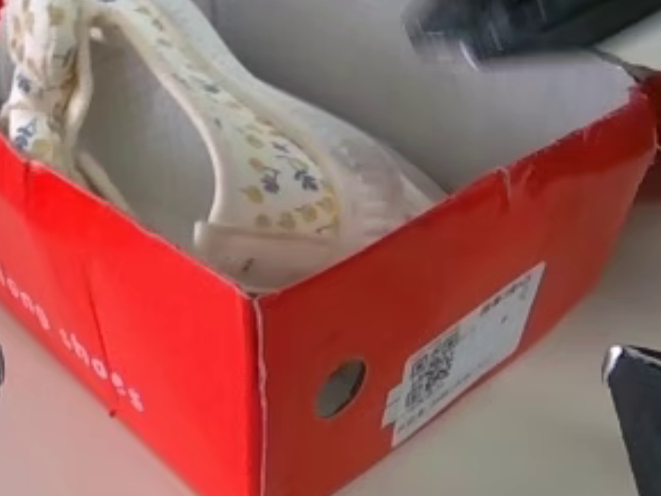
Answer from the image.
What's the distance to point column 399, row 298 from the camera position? Around 0.205 m
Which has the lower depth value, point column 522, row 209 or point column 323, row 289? Point column 323, row 289
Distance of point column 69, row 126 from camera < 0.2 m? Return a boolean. False
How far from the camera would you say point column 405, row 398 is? Around 0.234 m
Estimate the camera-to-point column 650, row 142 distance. Around 0.270 m
